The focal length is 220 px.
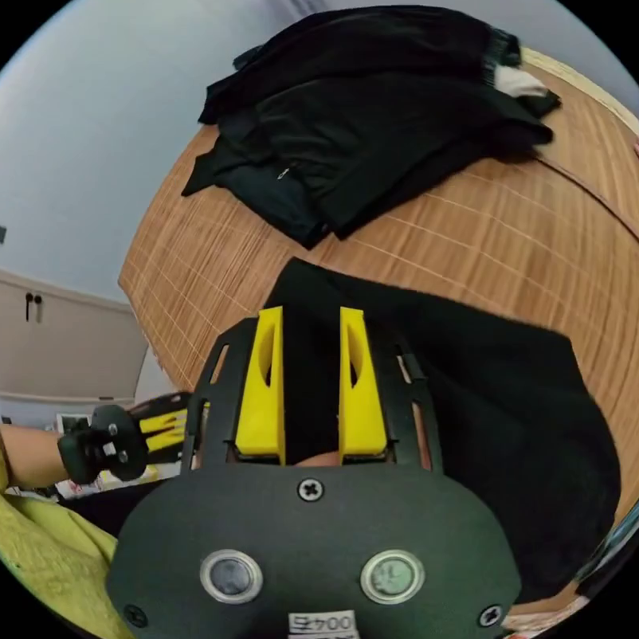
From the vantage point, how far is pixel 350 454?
0.06 metres

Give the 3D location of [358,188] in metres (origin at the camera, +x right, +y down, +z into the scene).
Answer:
(0.055, -0.178, 0.269)

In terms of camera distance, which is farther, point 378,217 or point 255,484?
point 378,217

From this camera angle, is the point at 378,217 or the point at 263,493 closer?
the point at 263,493

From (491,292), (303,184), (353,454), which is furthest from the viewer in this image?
(303,184)

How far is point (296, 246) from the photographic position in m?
0.32

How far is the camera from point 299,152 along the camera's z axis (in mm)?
307

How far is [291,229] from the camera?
31.2 cm

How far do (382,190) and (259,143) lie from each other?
0.943ft

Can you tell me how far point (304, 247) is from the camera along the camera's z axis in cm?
31.4

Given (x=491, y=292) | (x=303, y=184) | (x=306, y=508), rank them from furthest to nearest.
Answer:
(x=303, y=184) → (x=491, y=292) → (x=306, y=508)

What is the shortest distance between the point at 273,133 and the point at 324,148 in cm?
13.3

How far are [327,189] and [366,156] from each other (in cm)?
7.6

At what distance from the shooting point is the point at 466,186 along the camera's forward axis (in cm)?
23.7

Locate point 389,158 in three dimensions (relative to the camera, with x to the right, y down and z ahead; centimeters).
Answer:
(9.7, -22.1, 24.8)

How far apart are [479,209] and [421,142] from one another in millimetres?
121

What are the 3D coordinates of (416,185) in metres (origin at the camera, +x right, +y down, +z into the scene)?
(0.135, -0.185, 0.257)

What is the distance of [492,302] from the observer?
21.1cm

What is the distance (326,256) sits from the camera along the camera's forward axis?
30.8cm

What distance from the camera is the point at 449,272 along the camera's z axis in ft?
0.79

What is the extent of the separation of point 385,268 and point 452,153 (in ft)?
0.67

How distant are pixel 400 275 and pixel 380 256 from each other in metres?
0.04

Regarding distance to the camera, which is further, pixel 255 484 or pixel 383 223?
pixel 383 223
